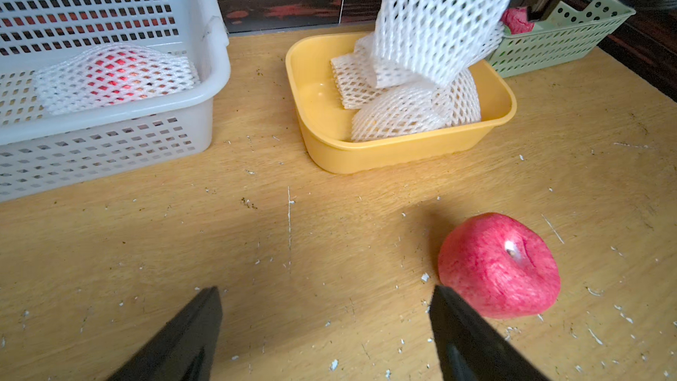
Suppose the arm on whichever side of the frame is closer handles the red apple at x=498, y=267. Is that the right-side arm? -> yes
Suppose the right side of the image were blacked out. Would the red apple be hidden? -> yes
